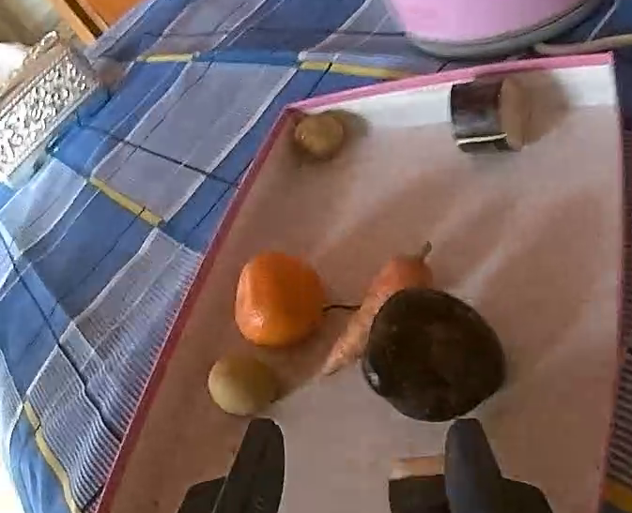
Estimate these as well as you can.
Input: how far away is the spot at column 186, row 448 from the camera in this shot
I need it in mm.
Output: 250 millimetres
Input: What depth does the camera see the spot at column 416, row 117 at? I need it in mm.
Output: 300 millimetres
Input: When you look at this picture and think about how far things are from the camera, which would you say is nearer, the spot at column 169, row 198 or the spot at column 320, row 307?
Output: The spot at column 320, row 307
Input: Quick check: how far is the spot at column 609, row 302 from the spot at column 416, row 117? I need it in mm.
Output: 153 millimetres
